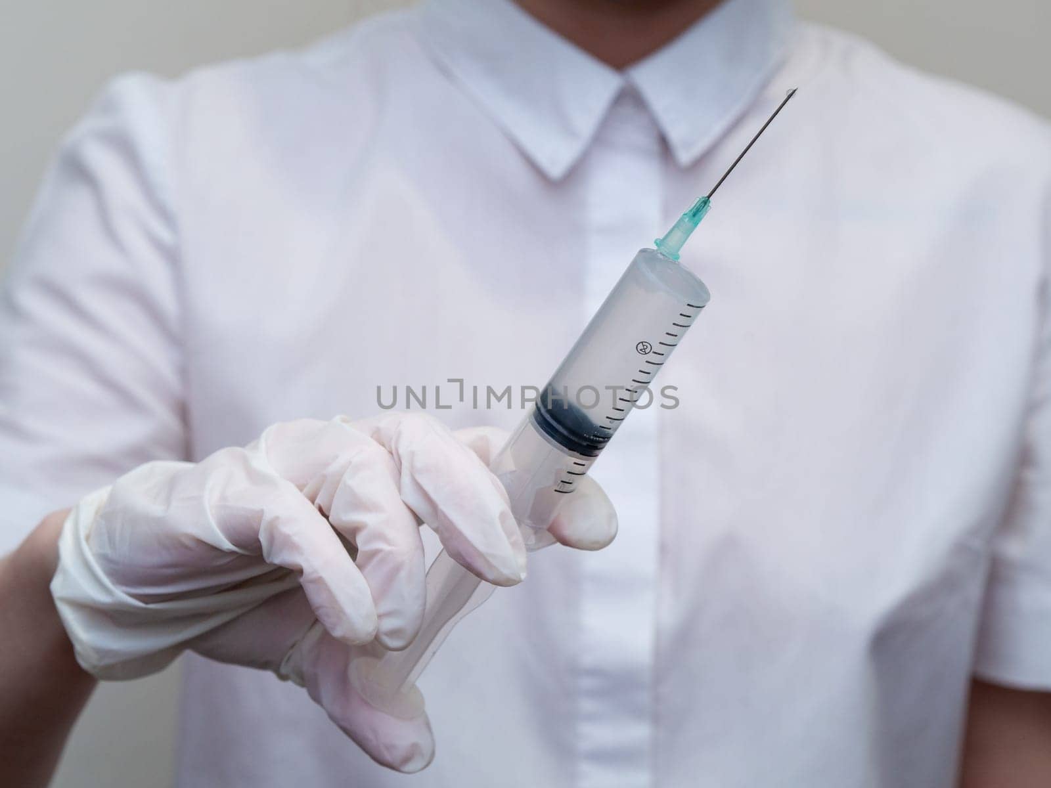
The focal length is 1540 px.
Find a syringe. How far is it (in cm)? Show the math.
Pixel: (561, 438)
Edges: (376, 707), (793, 94)
Apparent size = sqrt((793 - 376)**2 + (707 - 94)**2) = 741 px
Real size ~ 20.1 cm
Depth = focal length * real size / apparent size = 1540 * 20.1 / 741 = 41.8 cm
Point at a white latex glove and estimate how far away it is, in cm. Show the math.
Pixel: (295, 557)
Edges: (56, 595), (611, 507)
Apparent size = sqrt((611 - 56)**2 + (595 - 507)**2) = 562 px
Real size ~ 15.5 cm
Depth = focal length * real size / apparent size = 1540 * 15.5 / 562 = 42.5 cm
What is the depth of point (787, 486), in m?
0.523
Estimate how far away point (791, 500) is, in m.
0.522
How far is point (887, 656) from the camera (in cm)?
52.3
